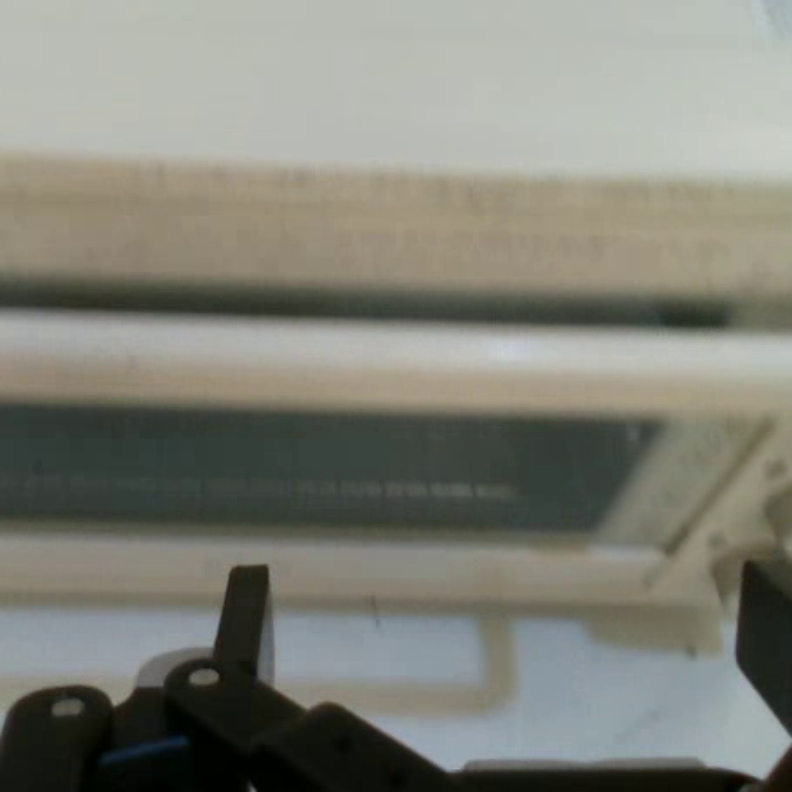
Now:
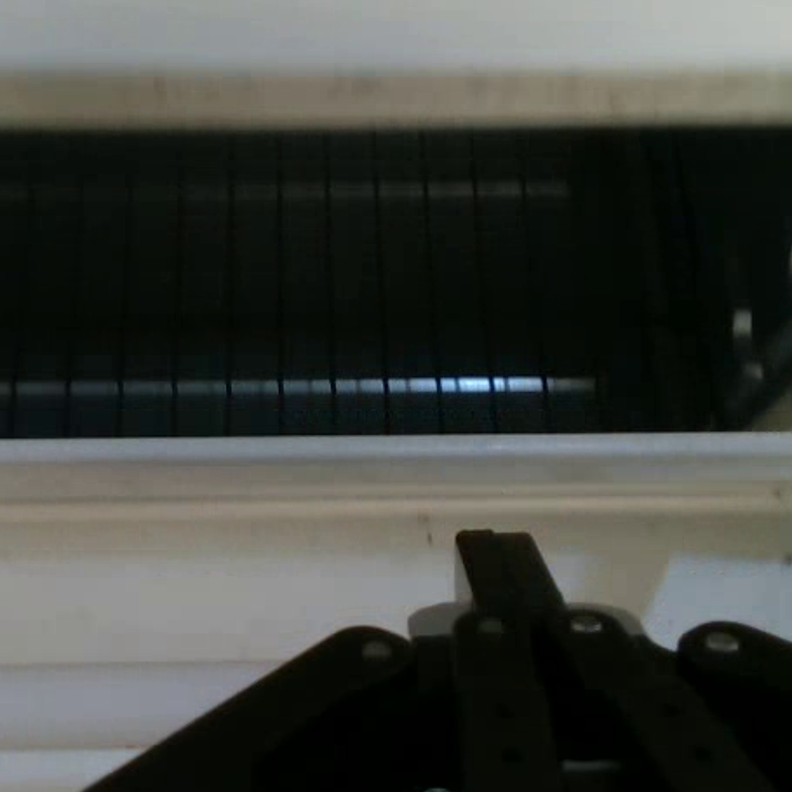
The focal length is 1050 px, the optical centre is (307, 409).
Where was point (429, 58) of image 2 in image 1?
[346, 169]
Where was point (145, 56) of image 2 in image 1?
[151, 160]
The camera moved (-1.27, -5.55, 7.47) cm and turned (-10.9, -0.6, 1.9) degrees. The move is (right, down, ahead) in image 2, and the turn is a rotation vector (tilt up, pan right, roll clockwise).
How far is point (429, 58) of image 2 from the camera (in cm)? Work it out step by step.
Match in image 1: (346, 169)
Lens distortion: small
Corrected for the turn = (346, 169) rotated by (10.9, 0.6, -1.9) degrees = (348, -55)
Disparity in y = -55 - 58 = -113 px
Pixels from centre = -55 - 409 = -464 px
Depth = (focal length * move down - pixels from centre * move ahead) / disparity = (1050 * (-5.55) - (-464) * 7.47) / (-113) = (-5827.5 - (-3466.08)) / (-113) = -2361.42 / (-113) = 20.9 cm
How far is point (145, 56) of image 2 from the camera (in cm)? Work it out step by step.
Match in image 1: (151, 160)
Lens distortion: small
Corrected for the turn = (151, 160) rotated by (10.9, 0.6, -1.9) degrees = (140, -57)
Disparity in y = -57 - 56 = -113 px
Pixels from centre = -57 - 409 = -466 px
Depth = (focal length * move down - pixels from centre * move ahead) / disparity = (1050 * (-5.55) - (-466) * 7.47) / (-113) = (-5827.5 - (-3481.02)) / (-113) = -2346.48 / (-113) = 20.8 cm
